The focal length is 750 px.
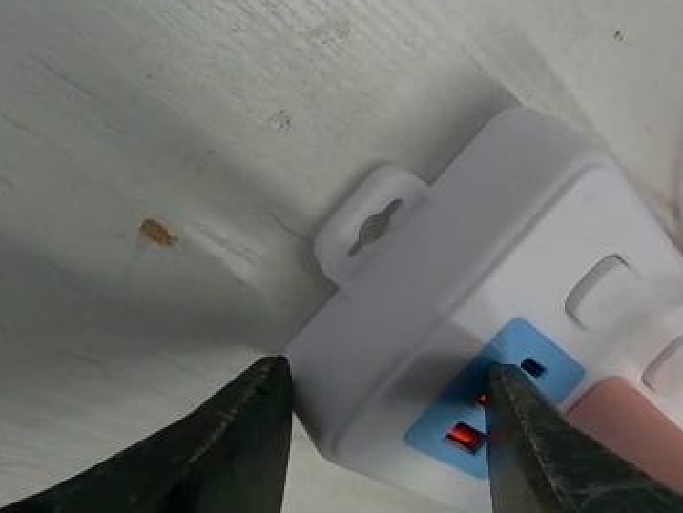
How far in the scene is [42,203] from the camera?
0.413 feet

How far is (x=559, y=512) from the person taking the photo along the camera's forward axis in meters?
0.073

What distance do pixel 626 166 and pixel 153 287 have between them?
0.368 ft

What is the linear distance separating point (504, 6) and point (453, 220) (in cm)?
4.2

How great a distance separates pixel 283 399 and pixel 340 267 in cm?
3.1

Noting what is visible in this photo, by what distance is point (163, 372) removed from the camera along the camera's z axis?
0.501ft

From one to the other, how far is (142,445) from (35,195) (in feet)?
0.158

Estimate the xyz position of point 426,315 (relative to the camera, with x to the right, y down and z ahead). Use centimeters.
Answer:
(1.6, 1.1, 13.5)

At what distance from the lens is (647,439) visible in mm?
152

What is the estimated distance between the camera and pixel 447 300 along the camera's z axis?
13.4 centimetres

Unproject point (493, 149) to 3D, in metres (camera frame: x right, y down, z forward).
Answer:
(0.029, -0.020, 0.141)

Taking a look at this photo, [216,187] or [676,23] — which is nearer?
[216,187]

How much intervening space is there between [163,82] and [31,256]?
37mm

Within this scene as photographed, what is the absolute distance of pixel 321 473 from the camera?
0.188 meters

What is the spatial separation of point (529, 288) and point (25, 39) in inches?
3.62

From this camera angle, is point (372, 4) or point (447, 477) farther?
point (447, 477)

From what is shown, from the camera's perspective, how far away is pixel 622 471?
85 mm

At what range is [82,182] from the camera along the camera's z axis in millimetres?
127

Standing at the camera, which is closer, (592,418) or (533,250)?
(533,250)

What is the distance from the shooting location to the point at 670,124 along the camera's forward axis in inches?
6.91

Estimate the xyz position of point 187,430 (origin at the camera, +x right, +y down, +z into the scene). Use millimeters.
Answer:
(-21, 24, 106)
